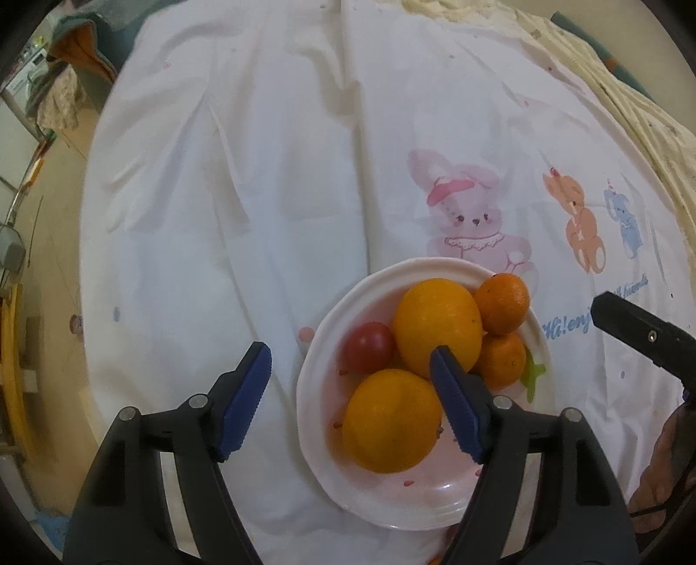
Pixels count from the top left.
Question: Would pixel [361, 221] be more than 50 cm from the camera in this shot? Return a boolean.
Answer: False

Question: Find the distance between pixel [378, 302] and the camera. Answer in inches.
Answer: Roughly 6.8 in.

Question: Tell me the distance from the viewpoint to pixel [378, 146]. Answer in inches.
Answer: Roughly 8.2 in.

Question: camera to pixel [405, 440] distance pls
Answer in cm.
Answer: Roughly 11.3 cm.

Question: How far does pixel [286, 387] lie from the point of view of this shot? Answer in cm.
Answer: Roughly 15.4 cm.

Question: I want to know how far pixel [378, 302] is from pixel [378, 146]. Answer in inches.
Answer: Roughly 5.2 in.

